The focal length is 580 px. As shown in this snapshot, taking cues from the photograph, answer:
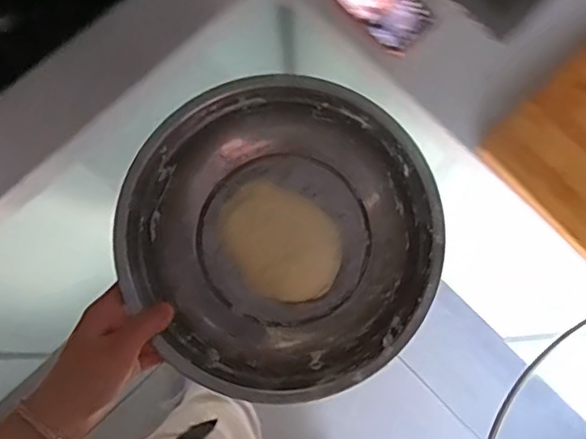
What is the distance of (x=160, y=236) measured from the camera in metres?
0.468

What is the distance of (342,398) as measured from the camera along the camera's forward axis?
1.452 metres

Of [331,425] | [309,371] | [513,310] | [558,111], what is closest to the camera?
[309,371]

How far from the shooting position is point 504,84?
675mm

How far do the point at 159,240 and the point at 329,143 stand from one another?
16.0 centimetres

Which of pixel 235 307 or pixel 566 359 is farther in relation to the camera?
pixel 566 359

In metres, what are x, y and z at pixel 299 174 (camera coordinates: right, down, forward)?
(0.006, -0.039, 0.499)

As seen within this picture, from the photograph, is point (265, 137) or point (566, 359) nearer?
point (265, 137)

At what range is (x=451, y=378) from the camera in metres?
1.348

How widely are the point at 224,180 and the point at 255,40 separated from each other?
47.9cm

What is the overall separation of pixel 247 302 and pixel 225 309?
0.75 inches

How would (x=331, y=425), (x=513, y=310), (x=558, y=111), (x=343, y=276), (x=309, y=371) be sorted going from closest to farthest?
(x=309, y=371) → (x=343, y=276) → (x=558, y=111) → (x=513, y=310) → (x=331, y=425)

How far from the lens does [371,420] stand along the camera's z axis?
142.5 centimetres

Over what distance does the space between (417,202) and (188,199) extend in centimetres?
18.6

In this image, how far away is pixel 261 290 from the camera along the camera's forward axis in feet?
1.445

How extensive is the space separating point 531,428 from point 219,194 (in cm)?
120.3

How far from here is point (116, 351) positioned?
407 millimetres

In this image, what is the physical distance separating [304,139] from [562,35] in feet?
1.397

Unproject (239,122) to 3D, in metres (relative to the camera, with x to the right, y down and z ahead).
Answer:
(-0.043, -0.079, 0.471)

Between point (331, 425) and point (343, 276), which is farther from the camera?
point (331, 425)

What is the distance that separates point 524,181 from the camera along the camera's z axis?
0.656 meters

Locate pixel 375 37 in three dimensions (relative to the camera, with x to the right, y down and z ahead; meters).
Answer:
(0.100, -0.221, 0.695)

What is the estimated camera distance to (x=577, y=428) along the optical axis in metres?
1.282
